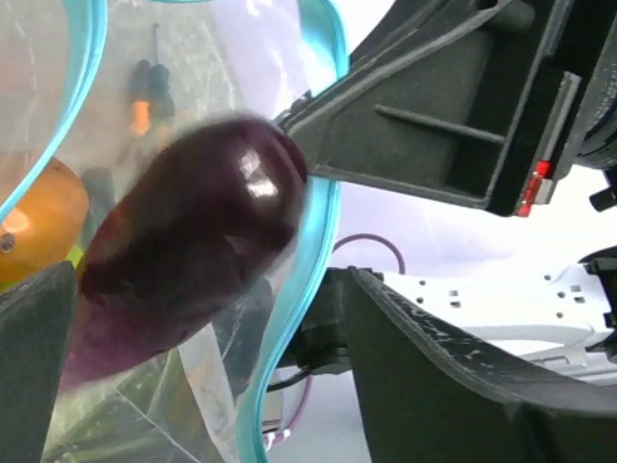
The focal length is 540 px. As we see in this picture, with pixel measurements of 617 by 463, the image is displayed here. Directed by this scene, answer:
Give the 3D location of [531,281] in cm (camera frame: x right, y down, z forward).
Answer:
(19.2, 4.3, 50.4)

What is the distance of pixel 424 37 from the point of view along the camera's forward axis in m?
0.166

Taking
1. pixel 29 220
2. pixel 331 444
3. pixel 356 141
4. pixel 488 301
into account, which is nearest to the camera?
pixel 356 141

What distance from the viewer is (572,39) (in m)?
0.190

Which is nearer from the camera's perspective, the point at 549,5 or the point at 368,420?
the point at 368,420

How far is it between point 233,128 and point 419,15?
3.11 inches

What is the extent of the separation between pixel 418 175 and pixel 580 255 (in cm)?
60.4

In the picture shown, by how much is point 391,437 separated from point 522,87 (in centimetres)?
12.4

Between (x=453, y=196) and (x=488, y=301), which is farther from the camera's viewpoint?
(x=488, y=301)

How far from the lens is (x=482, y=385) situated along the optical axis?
0.250 ft

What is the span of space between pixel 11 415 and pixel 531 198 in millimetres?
166

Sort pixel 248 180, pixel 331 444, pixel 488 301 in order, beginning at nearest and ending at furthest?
pixel 248 180
pixel 488 301
pixel 331 444

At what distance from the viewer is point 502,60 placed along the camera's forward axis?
18.5 centimetres

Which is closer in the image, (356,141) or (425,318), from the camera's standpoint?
(425,318)

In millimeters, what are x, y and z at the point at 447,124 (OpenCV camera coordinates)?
(43, -34, 178)

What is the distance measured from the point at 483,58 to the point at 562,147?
0.039 metres

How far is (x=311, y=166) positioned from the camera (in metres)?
0.157

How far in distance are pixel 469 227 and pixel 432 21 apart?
60.2 cm

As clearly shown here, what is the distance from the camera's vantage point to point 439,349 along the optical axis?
0.304 feet

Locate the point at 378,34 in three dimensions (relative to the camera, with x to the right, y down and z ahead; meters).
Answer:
(0.022, -0.064, 0.177)

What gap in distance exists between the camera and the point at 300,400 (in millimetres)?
641

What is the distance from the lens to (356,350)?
0.441 ft

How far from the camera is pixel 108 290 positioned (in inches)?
6.03
